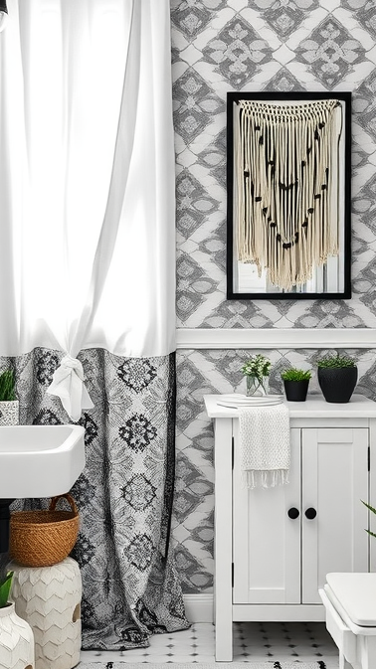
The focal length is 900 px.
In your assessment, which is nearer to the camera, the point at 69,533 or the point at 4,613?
the point at 4,613

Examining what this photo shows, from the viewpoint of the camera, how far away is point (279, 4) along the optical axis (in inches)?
139

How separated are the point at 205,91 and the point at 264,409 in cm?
130

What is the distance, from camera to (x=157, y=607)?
3474 mm

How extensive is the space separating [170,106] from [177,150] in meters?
0.20

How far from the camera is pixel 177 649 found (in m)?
3.23

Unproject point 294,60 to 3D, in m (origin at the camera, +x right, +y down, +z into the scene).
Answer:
(0.42, -1.07, 3.54)

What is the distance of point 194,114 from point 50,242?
764 mm

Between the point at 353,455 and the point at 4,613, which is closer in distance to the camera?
the point at 4,613

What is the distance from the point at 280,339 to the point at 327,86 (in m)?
1.00

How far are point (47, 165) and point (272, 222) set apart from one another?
0.89 metres

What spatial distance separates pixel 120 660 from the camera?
10.3 ft

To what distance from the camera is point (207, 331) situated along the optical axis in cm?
353

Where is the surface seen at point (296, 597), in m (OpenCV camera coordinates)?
(0.38, 0.92, 3.11)

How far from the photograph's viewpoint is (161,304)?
11.1ft

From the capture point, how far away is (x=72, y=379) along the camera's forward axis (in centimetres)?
328

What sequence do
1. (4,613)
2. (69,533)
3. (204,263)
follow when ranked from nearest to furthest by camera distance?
(4,613) → (69,533) → (204,263)

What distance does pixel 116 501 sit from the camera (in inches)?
133

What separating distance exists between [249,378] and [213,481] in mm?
493

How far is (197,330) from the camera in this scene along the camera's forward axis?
353cm

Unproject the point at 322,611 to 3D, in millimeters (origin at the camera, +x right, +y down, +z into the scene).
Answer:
(472, 972, 3112)

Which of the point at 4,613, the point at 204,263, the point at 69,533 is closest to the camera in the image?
the point at 4,613
